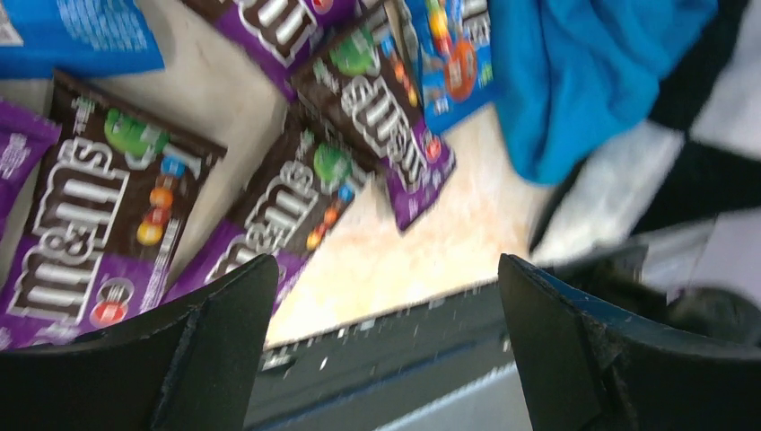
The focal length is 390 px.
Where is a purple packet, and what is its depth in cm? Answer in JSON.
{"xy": [125, 168], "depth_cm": 15.1}
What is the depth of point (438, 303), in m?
0.310
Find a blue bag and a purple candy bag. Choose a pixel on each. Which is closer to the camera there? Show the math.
Blue bag: at (83, 36), depth ≈ 12.8 cm
Purple candy bag: at (308, 180), depth ≈ 19.0 cm
Comparison: 12.8 < 19.0
Answer: blue bag
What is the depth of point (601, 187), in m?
0.300
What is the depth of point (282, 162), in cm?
18.3
